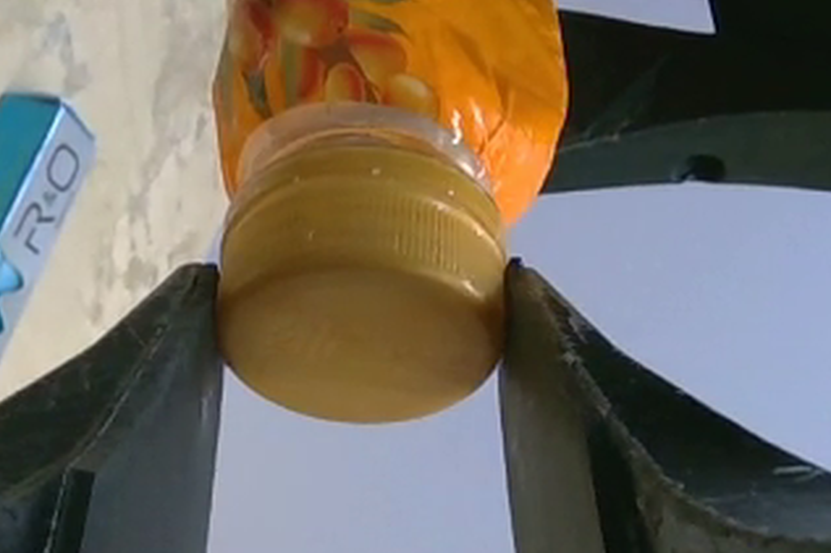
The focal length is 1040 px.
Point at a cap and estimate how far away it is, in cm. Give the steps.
Pixel: (363, 258)
Endpoints: (221, 283), (504, 283)
Apparent size = 504 - 221 = 283 px
Actual size ≈ 3.7 cm
Depth = focal length × actual size / apparent size = 1040 × 3.7 / 283 = 13.6 cm
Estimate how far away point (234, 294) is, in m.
0.132
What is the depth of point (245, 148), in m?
0.149
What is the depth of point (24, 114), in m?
0.567
